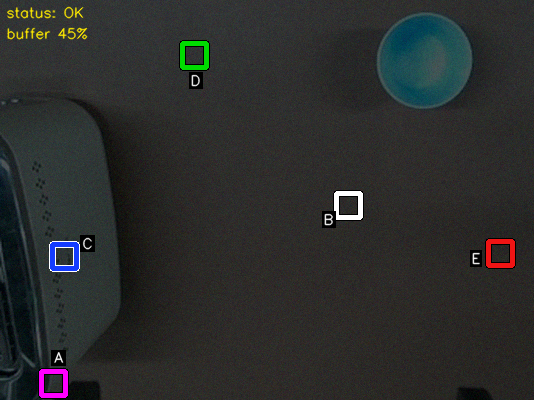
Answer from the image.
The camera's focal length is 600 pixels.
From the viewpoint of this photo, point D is 0.59 m away.
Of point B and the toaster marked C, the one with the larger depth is point B.
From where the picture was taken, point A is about 0.52 m away.
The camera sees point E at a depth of 0.59 m.
